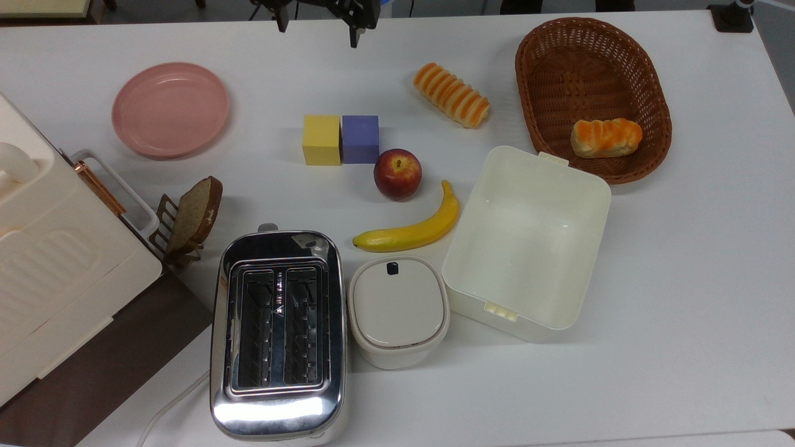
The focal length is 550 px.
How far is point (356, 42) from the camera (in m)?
0.683
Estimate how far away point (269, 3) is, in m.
0.646
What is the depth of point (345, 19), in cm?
64.2
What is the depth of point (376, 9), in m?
0.642
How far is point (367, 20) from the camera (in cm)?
63.3
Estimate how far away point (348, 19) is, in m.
0.640
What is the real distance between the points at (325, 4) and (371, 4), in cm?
5.2
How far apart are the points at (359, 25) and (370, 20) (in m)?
0.023
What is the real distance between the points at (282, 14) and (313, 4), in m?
0.065
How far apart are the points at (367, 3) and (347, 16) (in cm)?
3.7
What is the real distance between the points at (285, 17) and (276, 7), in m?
0.037
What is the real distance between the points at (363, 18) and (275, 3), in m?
0.105
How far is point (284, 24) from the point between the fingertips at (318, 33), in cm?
4.4
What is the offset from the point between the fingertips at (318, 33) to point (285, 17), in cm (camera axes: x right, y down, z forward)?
-4.1, -1.7, -0.7
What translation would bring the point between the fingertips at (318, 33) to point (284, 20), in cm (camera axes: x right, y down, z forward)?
-4.2, -1.3, -0.9
